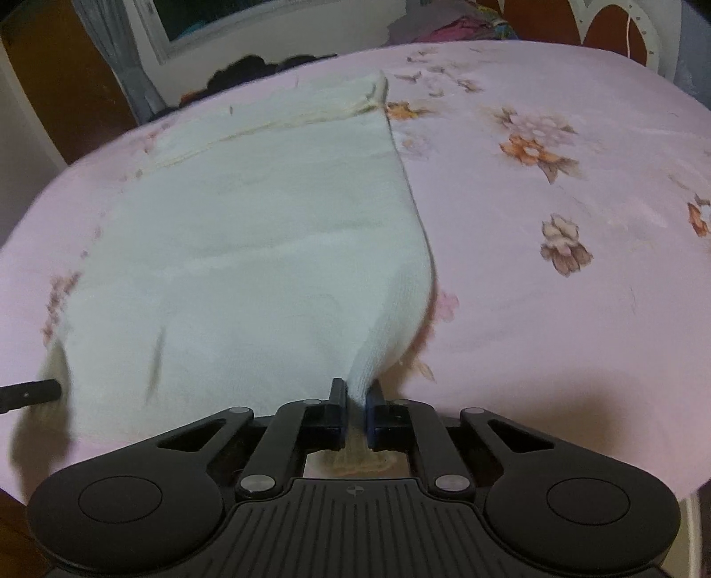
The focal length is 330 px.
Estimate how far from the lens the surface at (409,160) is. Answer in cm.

29.4cm.

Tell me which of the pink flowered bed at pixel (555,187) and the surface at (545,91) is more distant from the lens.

The surface at (545,91).

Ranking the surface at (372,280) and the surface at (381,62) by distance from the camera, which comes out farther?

The surface at (381,62).

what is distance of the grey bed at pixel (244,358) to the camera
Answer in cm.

Grey bed not found.

